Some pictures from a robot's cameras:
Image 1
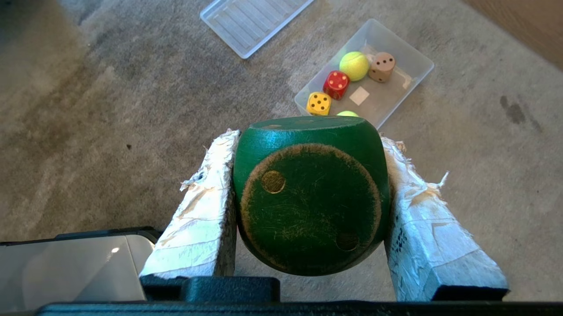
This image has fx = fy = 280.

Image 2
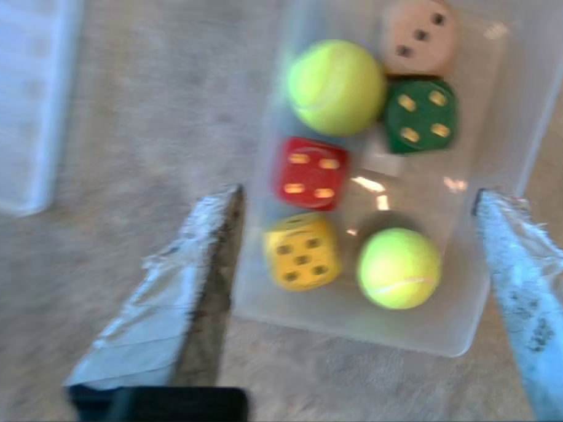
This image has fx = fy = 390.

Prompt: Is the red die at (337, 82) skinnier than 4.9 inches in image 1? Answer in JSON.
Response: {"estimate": true}

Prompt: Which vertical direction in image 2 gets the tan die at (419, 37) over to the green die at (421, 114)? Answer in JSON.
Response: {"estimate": "down"}

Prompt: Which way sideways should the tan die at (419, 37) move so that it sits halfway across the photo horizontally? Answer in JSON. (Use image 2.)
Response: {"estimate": "left"}

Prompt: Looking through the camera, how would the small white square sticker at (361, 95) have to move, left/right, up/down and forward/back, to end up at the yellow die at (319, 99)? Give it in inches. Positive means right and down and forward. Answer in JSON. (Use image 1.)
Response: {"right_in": -4.1, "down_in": 0.8, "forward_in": -1.8}

